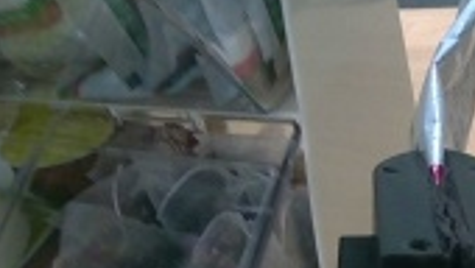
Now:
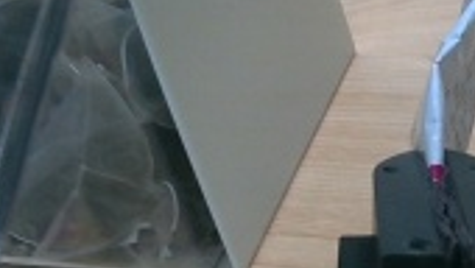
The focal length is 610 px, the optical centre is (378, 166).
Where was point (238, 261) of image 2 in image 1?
out of view
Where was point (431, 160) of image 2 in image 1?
on the gripper
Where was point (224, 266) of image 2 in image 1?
out of view
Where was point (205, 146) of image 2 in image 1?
out of view
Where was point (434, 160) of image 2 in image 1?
on the gripper
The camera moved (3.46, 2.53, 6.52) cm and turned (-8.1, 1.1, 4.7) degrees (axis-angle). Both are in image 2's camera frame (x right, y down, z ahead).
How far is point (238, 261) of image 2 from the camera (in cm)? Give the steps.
In image 1: out of view, so can't triangulate
Depth by eye ≈ 20.7 cm
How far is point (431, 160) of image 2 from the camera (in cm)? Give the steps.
In image 1: it moves with the camera, so can't triangulate
Depth by eye ≈ 11.3 cm
